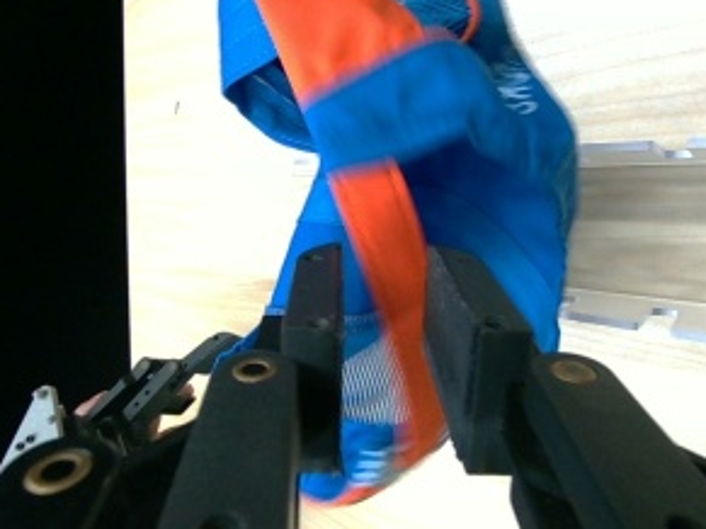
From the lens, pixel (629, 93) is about 244 mm away.
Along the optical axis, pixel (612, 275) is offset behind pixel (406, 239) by 152 mm.
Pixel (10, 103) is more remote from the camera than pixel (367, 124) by 633 mm.
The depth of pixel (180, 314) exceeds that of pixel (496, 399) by 452 mm.
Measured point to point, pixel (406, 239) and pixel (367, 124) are 24 mm apart.
